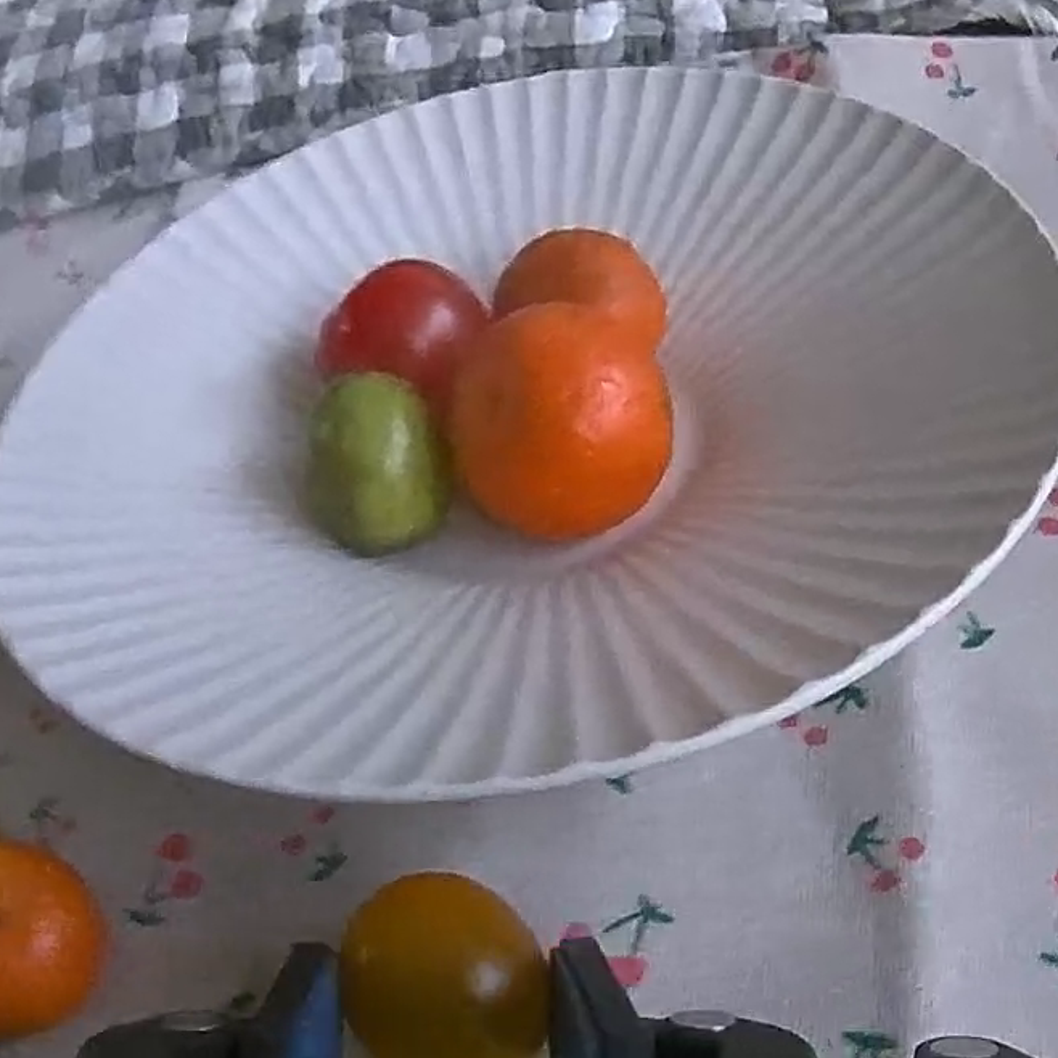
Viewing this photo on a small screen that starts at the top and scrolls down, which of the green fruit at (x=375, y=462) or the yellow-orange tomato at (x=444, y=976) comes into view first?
the green fruit
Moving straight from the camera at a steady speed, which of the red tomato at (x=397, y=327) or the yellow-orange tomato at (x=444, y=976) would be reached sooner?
the yellow-orange tomato
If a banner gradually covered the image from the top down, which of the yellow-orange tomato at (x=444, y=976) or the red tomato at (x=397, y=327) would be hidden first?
the red tomato
